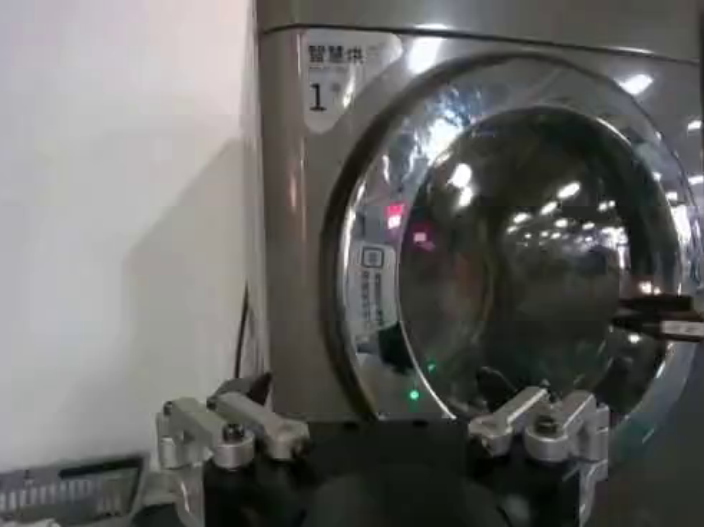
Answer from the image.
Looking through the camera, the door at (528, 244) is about sixty-five centimetres away.
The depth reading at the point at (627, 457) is sixty-two centimetres.
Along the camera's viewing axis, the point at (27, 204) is one hundred centimetres out.
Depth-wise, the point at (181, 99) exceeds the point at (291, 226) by sixty-one centimetres.
